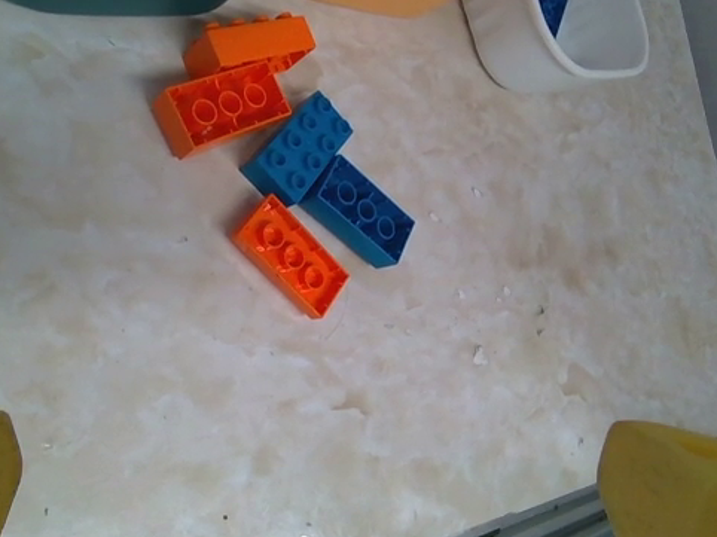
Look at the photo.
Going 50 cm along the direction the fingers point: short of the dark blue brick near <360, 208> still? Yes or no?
No.
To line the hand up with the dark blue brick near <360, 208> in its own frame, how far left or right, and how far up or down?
Right 2.9 cm / down 6.5 cm.
